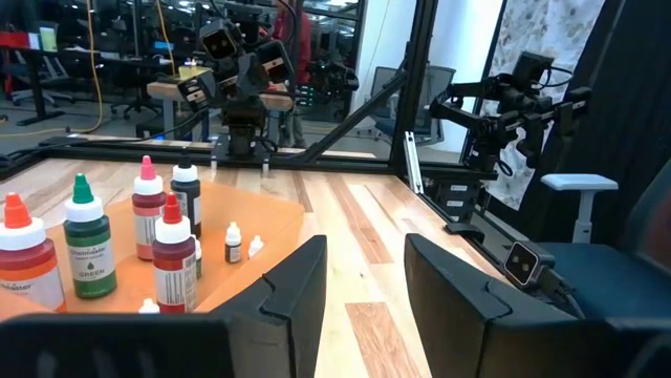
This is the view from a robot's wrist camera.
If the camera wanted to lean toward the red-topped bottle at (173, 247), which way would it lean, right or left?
left

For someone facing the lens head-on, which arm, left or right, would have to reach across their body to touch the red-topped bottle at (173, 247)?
left

